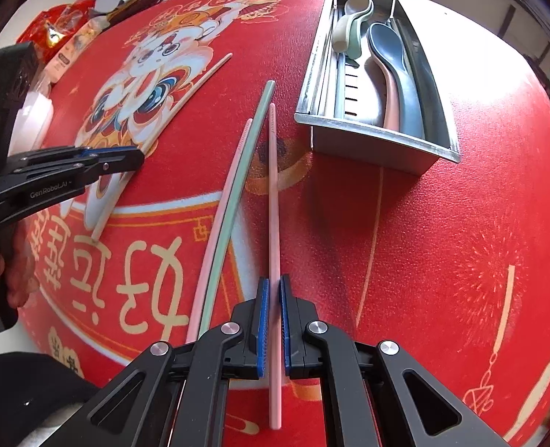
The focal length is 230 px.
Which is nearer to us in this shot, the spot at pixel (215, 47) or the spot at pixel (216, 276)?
the spot at pixel (216, 276)

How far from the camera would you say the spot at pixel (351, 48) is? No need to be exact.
15 centimeters

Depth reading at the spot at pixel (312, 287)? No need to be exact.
13 centimeters

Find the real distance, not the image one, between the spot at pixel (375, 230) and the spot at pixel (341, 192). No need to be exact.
3 centimeters

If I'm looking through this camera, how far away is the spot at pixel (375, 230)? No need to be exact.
13 centimeters

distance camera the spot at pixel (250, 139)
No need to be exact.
15 centimeters

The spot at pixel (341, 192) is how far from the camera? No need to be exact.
14 centimeters

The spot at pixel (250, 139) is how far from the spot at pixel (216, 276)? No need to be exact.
10 centimeters

